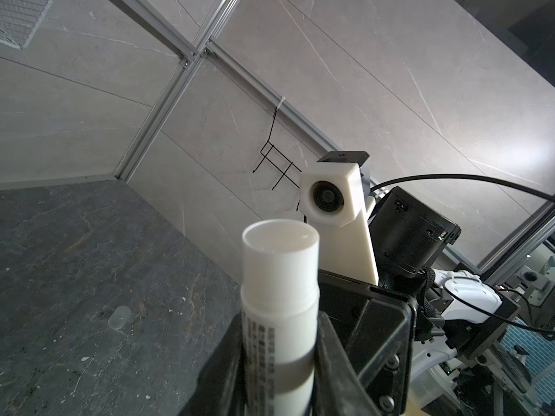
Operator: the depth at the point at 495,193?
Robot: 629 mm
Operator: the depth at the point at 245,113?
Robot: 692 mm
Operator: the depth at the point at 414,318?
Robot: 133 mm
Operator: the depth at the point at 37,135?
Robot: 469 mm
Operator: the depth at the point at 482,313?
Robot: 369 mm
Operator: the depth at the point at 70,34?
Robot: 400 mm
